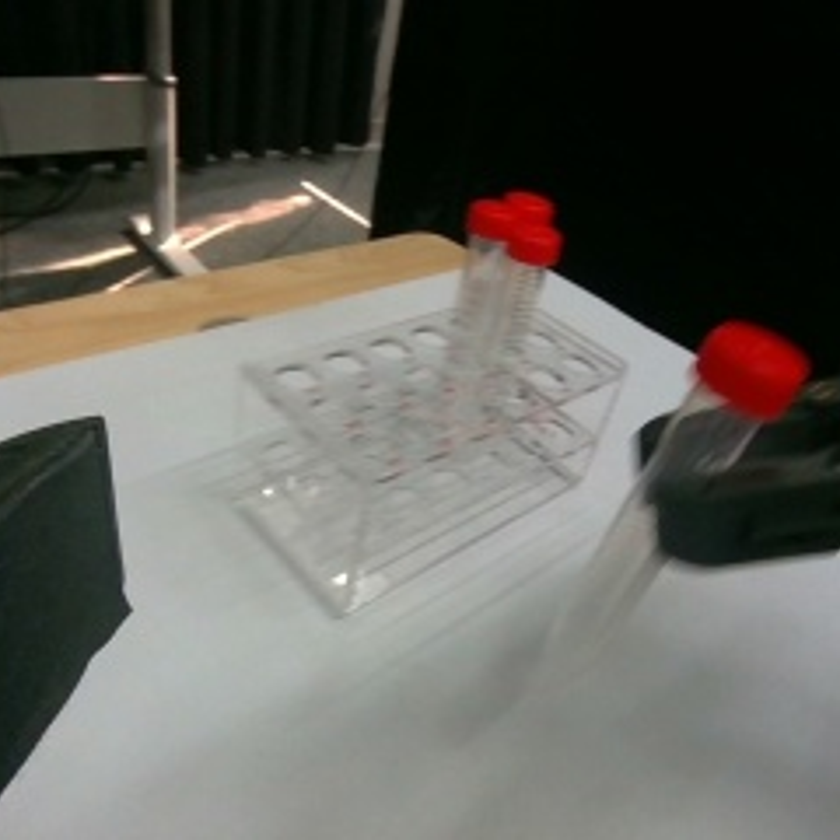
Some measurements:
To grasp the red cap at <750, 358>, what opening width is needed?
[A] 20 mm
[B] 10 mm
[A]
